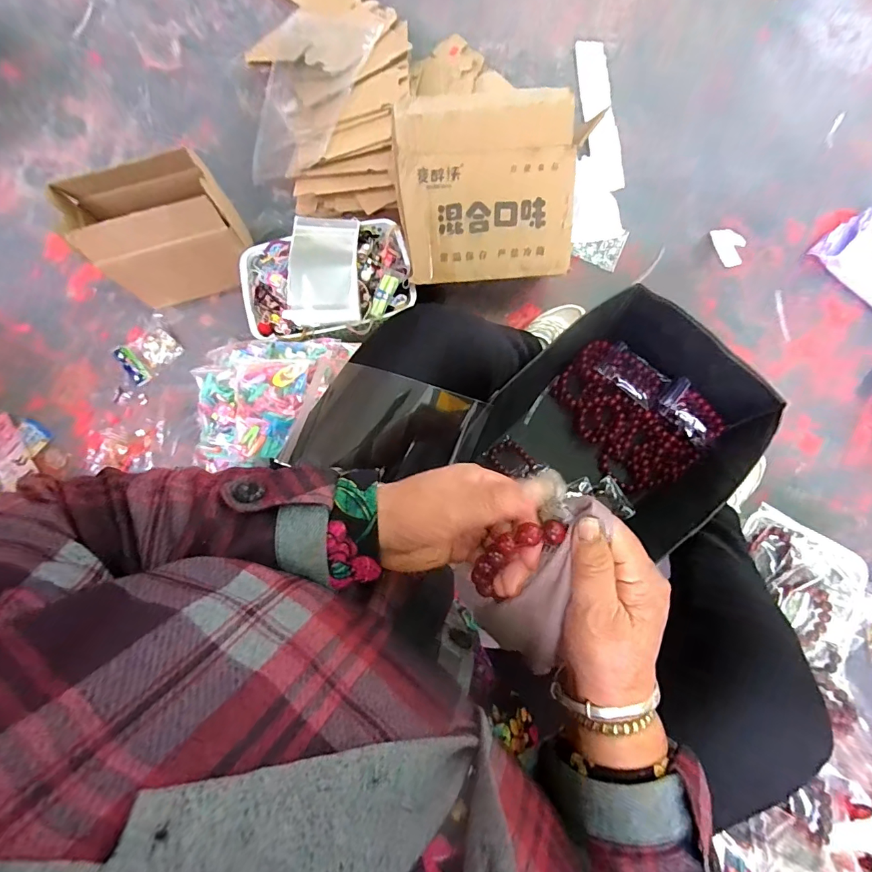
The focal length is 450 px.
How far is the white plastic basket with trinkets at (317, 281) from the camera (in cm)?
77.4
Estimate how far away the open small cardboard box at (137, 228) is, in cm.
78.7
